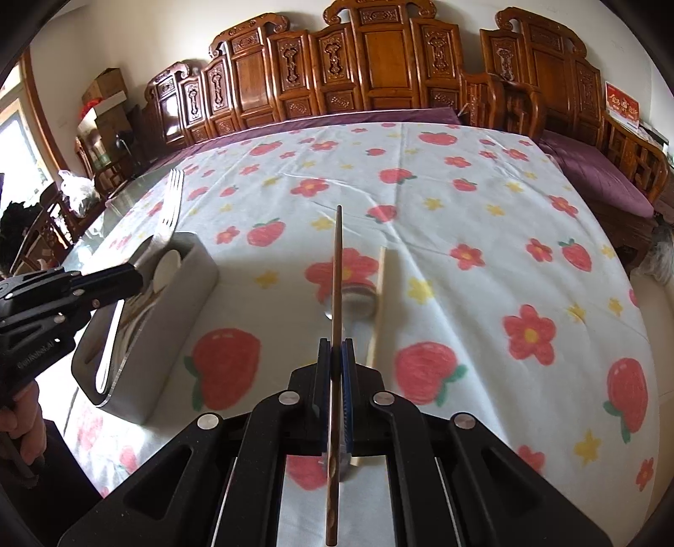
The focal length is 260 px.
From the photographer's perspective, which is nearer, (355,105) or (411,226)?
(411,226)

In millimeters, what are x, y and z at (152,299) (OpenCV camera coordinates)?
(-230, 20, 266)

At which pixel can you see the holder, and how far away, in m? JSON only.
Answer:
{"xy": [181, 295], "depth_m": 0.217}

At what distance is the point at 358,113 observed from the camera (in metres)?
0.960

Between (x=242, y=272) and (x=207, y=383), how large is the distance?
0.410 feet

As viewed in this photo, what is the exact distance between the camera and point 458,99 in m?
0.835

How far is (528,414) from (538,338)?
0.216 ft

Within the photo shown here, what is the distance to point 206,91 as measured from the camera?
1.085 meters

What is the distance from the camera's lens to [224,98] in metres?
1.098

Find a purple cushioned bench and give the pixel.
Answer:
(590, 168)

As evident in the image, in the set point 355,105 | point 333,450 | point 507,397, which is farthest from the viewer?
point 355,105

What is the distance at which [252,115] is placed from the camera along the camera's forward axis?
1.142 m

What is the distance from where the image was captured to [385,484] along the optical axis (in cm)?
12.6

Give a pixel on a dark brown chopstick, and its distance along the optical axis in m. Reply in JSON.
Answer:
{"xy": [337, 261], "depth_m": 0.154}

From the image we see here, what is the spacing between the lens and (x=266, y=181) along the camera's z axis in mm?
404

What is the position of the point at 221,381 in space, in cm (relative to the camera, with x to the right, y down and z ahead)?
(-9.6, 8.2, 19.2)

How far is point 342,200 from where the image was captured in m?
0.323

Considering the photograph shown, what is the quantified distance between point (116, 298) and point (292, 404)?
0.443 ft

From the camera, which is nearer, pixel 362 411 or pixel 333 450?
pixel 362 411

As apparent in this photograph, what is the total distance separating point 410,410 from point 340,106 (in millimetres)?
1301
